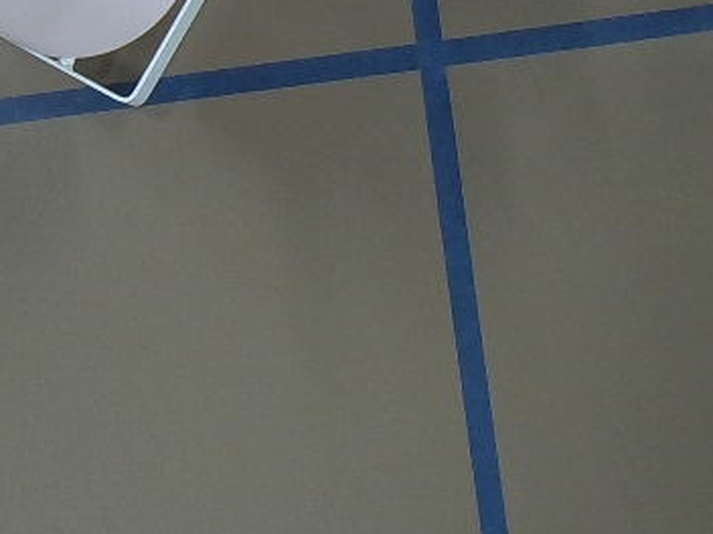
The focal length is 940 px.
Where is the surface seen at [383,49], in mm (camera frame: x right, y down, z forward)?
(10, -81, 347)

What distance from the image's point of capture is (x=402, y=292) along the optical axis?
0.35 metres

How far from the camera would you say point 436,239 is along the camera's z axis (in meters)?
0.35

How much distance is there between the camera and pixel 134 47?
0.35 meters

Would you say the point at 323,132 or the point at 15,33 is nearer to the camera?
the point at 15,33

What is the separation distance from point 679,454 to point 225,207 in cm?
19.3

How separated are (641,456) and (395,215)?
12.8cm

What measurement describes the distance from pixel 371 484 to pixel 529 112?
0.15 metres

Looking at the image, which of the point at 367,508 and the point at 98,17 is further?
the point at 367,508

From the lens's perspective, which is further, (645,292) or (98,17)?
(645,292)

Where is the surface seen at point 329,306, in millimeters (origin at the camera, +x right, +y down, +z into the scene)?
(-10, 15, 354)

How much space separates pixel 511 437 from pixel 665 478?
0.06 m

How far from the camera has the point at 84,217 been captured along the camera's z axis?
357mm

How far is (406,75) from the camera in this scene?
1.141 feet

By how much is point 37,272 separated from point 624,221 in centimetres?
22.0

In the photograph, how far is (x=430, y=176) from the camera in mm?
349

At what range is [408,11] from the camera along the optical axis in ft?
1.14

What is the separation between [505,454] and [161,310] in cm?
13.9

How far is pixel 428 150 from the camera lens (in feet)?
1.15

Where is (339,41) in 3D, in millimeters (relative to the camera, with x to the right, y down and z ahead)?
(-6, -84, 348)

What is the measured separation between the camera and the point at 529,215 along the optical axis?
34.8 cm
